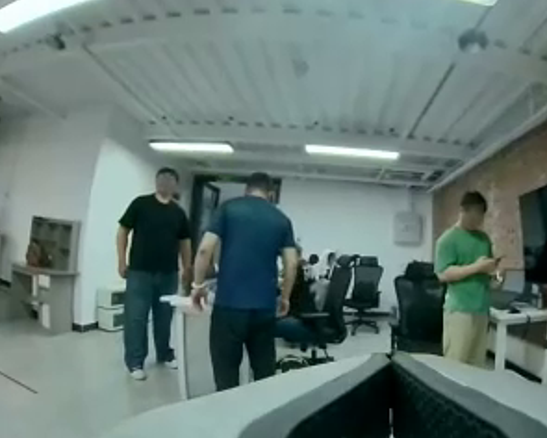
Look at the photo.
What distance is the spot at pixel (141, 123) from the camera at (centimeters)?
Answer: About 418.4 centimeters
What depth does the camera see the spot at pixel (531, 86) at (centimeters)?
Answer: About 174.8 centimeters
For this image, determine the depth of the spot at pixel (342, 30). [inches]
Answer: About 69.5 inches
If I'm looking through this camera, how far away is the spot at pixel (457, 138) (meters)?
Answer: About 3.241 meters
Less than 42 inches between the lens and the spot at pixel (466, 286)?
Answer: No
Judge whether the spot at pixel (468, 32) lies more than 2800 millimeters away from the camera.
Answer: No
